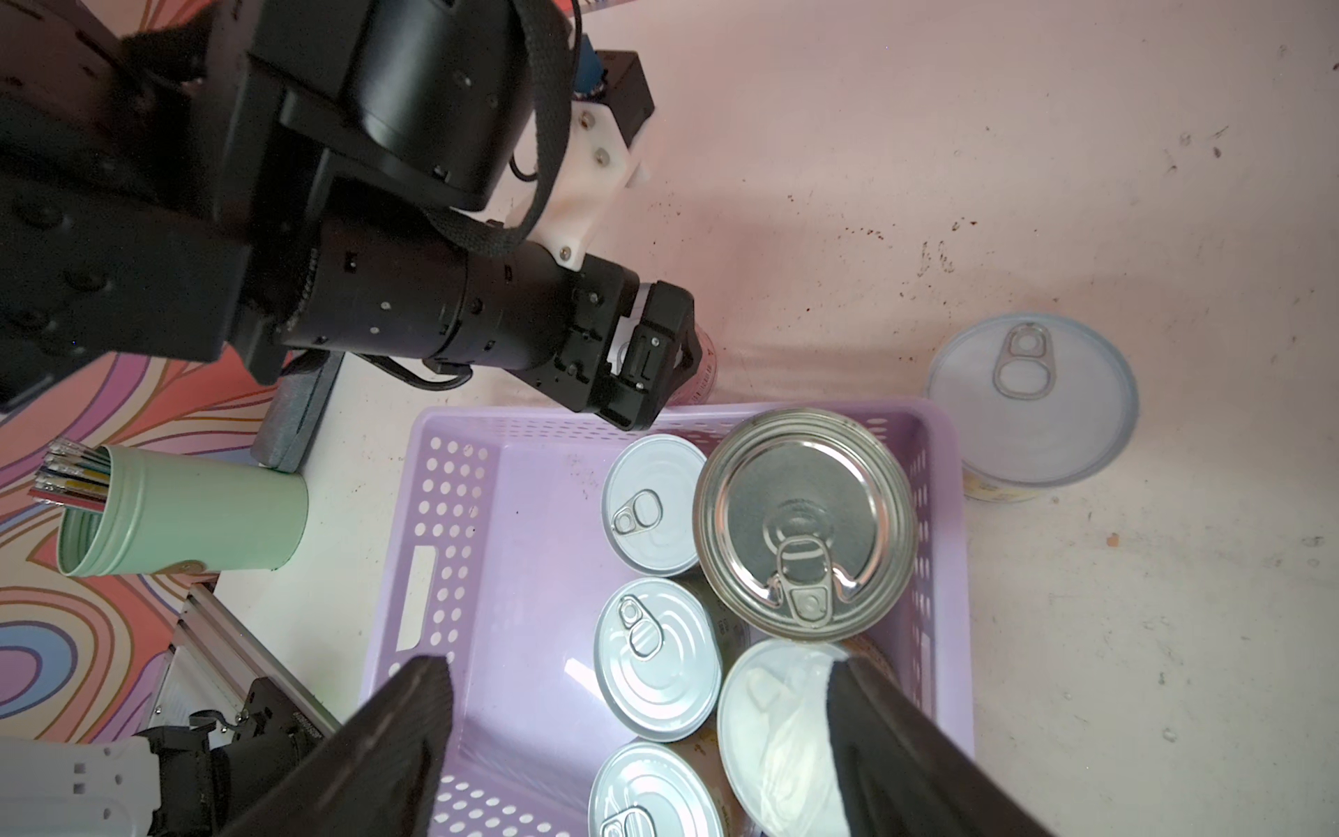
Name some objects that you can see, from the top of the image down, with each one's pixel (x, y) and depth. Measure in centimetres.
1. silver tin can: [1036, 403]; 20.6 cm
2. silver tin can: [648, 492]; 28.0 cm
3. green pencil cup: [163, 513]; 41.6 cm
4. silver tin can: [805, 522]; 19.2 cm
5. purple plastic basket: [501, 565]; 39.1 cm
6. silver tin can: [659, 667]; 25.3 cm
7. silver tin can: [773, 732]; 20.0 cm
8. silver tin can: [645, 789]; 24.2 cm

